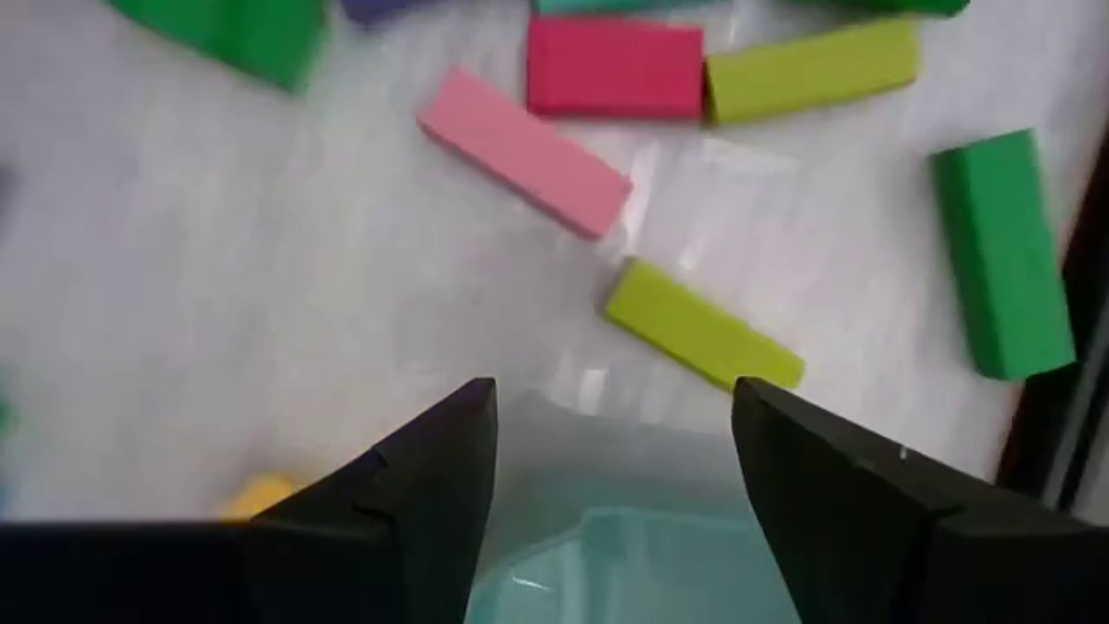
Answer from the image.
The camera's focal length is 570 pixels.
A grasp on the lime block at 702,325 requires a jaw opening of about 2.4 centimeters.
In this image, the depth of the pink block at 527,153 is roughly 19.5 centimeters.
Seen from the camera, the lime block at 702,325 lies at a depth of 20.2 centimeters.
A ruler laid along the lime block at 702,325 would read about 7.4 centimeters.
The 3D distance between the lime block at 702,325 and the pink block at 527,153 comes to 8.6 centimeters.
